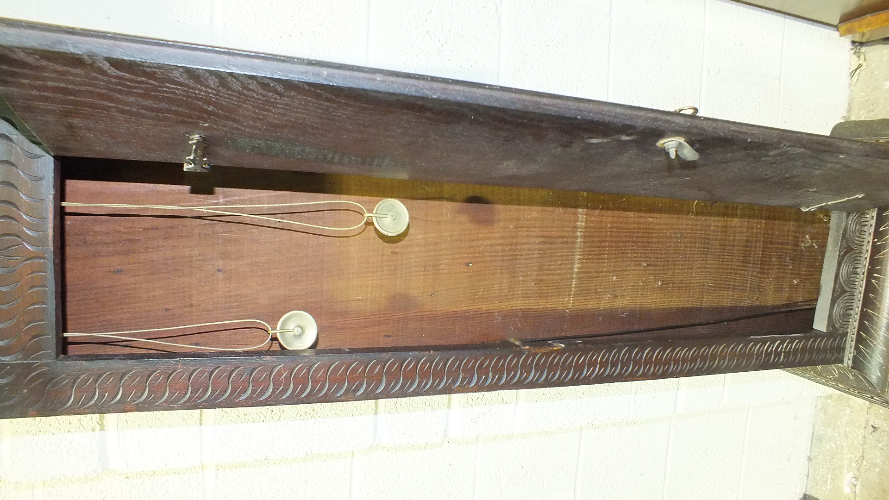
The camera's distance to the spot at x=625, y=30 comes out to 812 mm.
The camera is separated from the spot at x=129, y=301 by 570 mm.
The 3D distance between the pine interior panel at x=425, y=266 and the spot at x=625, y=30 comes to 478 mm.
